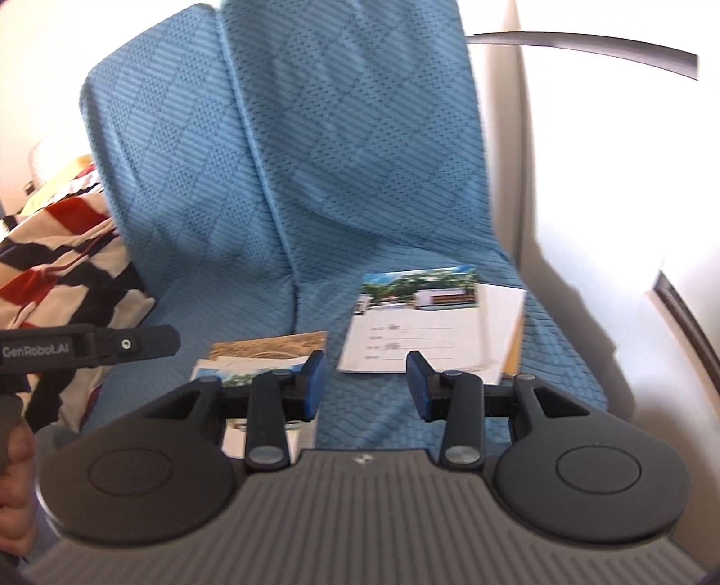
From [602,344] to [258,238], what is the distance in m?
0.584

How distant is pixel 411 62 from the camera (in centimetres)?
40.7

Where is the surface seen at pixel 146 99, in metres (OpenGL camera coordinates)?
(-0.380, 0.315, -0.421)

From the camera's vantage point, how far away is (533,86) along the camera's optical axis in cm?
42.4

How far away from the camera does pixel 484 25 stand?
1.479ft

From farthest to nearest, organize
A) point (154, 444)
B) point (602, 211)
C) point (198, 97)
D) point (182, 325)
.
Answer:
point (182, 325)
point (198, 97)
point (602, 211)
point (154, 444)

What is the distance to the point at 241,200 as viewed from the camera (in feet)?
1.701

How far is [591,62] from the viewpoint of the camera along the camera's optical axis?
0.865 feet

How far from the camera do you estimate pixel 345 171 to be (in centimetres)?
49.0

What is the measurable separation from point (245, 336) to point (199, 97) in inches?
15.54

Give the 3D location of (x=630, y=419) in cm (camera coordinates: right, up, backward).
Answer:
(33.9, -17.8, -29.7)

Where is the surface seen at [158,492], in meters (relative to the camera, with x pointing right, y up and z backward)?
(-0.034, -0.035, -0.039)

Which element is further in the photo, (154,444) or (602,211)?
(602,211)

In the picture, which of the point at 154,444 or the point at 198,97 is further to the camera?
the point at 198,97

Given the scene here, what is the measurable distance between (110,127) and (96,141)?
48mm

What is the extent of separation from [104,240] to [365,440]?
26.23 inches

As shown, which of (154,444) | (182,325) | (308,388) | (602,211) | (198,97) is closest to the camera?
(154,444)

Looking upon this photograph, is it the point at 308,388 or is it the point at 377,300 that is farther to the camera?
the point at 377,300

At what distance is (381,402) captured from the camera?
14.12 inches

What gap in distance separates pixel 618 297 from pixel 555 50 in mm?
350

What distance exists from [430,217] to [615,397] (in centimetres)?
40.5

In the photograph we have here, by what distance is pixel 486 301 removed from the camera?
42.9cm

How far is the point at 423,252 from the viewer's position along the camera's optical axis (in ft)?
1.814
